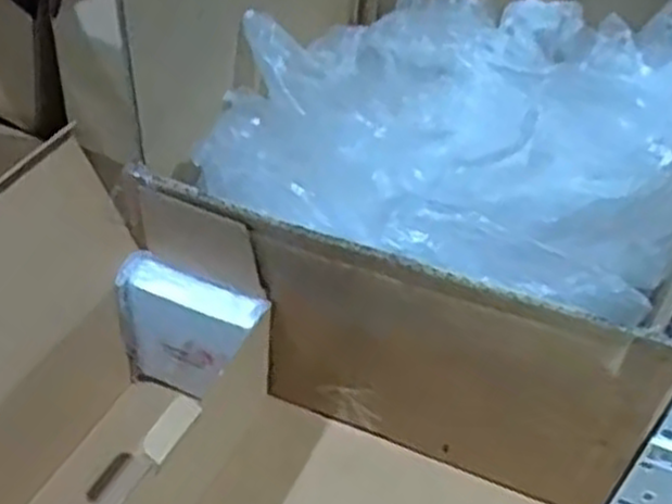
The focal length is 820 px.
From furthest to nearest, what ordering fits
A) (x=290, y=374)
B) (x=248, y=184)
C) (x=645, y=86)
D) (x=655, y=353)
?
(x=645, y=86), (x=290, y=374), (x=248, y=184), (x=655, y=353)

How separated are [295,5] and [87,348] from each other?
0.284 m

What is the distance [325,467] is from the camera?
0.495 meters

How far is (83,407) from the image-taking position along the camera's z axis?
49.1 centimetres

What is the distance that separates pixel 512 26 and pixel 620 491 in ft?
1.049

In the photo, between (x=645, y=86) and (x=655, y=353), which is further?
(x=645, y=86)

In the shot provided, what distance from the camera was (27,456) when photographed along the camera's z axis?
44.5 centimetres

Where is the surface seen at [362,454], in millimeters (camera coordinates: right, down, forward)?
(15, 124, 499)

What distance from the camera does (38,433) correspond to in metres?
0.448

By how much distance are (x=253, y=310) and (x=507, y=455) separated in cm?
17.2

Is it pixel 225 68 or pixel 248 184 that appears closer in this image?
pixel 248 184

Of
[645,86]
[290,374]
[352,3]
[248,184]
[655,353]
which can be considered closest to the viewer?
[655,353]

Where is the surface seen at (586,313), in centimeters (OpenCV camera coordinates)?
(11.4, 3.0, 40.2)

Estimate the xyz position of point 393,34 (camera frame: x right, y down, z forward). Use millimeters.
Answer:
(39, -158, 631)

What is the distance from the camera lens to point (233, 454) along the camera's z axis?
1.673 ft

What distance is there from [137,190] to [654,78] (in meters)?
0.343

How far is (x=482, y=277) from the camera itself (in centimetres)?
41.3

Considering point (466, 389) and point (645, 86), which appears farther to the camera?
point (645, 86)

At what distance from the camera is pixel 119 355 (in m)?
0.521

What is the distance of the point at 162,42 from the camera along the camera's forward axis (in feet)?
1.474

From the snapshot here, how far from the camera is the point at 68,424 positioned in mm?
479

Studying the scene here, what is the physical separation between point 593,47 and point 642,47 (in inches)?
1.21

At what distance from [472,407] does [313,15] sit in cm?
31.3
